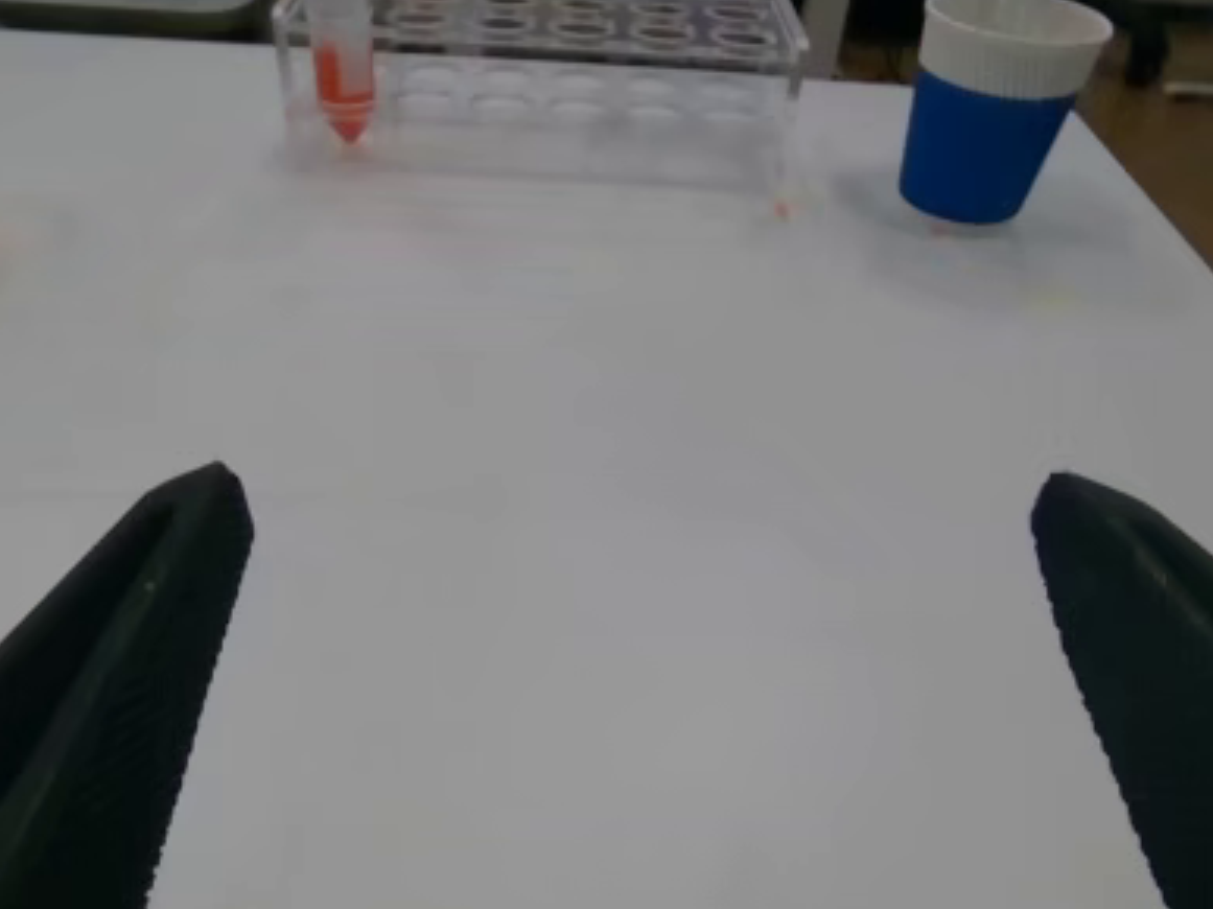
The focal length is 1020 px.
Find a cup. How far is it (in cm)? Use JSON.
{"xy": [1007, 39], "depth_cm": 41.4}
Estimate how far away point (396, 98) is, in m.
0.500
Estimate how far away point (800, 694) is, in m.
0.285
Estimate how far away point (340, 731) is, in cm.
26.8
